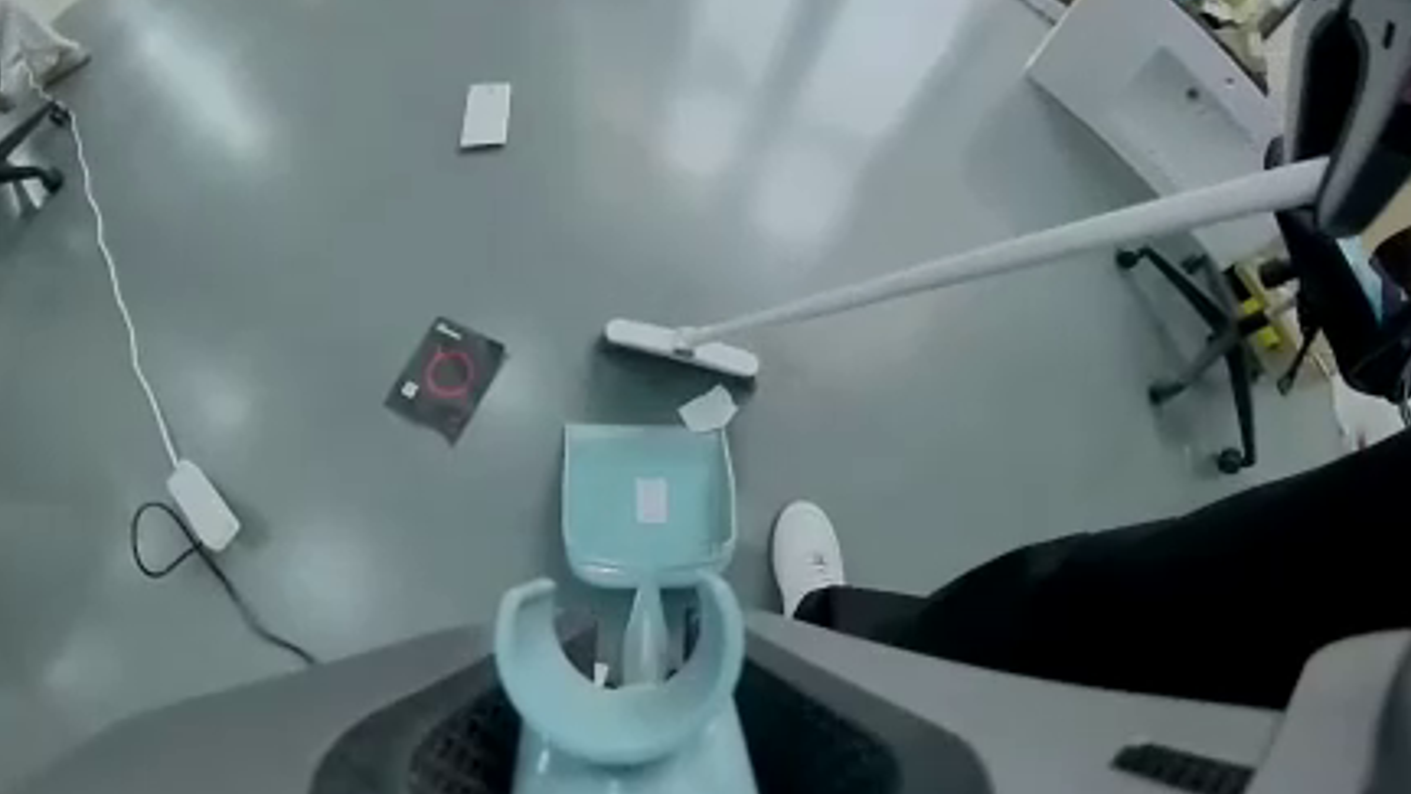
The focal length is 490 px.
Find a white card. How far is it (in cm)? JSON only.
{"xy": [481, 122], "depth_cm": 96.2}
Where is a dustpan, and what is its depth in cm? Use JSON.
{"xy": [651, 504], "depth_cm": 73.1}
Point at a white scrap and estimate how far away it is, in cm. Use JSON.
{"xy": [703, 410], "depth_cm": 79.3}
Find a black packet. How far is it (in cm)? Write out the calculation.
Location: (449, 377)
Edge pixels: (418, 427), (473, 330)
Span in pixels = √((473 - 418)² + (427 - 330)²) = 112 px
Real span ≈ 18.3 cm
Distance = focal length × real span / span in pixels = 490 × 18.3 / 112 = 80.1 cm
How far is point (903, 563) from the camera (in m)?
0.731
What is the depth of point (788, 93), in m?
1.075
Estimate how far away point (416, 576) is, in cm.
67.4
